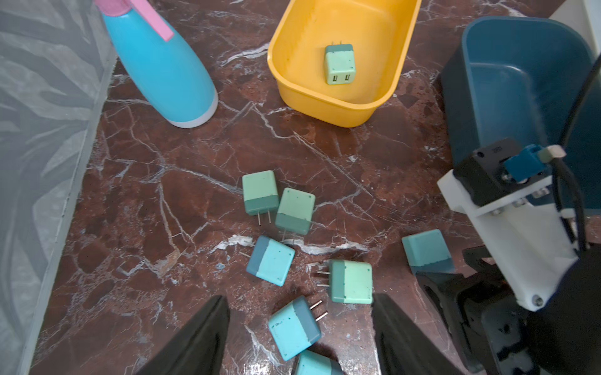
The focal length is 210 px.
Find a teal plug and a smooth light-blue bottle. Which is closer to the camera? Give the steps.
Teal plug: at (339, 60), depth ≈ 30.0 cm
Smooth light-blue bottle: at (166, 69), depth ≈ 22.6 cm
Depths: 22.6 < 30.0
Answer: smooth light-blue bottle
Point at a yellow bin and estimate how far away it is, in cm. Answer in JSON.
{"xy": [374, 25], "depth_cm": 34.9}
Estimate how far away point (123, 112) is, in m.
0.312
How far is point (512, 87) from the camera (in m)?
0.323
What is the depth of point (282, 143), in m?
0.302
